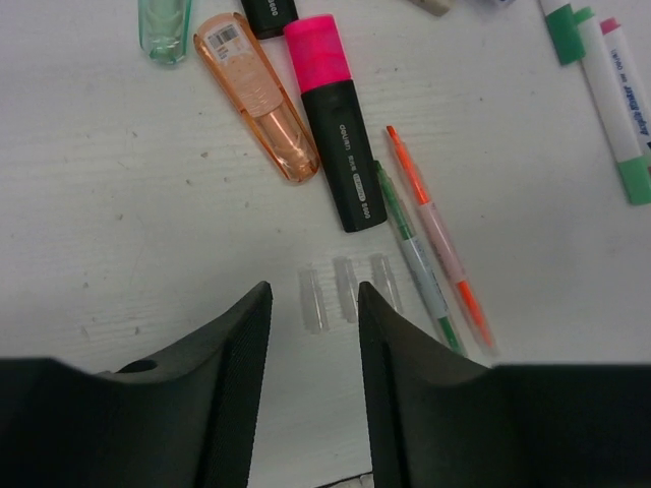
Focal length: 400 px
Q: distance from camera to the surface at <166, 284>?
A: Around 195 mm.
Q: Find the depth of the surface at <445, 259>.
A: Around 222 mm.
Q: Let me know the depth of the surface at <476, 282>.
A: Around 229 mm.
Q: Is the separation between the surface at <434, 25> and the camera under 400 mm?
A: Yes.
